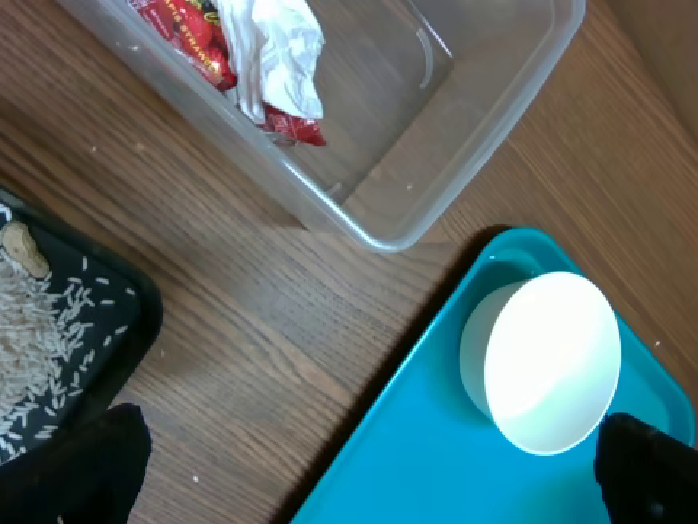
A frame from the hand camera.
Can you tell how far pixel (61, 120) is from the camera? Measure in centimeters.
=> 23.7 centimeters.
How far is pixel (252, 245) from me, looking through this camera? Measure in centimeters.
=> 27.4 centimeters.
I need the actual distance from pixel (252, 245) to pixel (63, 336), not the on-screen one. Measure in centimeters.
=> 10.3 centimeters.
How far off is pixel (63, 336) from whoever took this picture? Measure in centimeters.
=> 23.5 centimeters.
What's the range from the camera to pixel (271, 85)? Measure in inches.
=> 9.0 inches.
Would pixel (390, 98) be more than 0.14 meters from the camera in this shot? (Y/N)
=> Y.
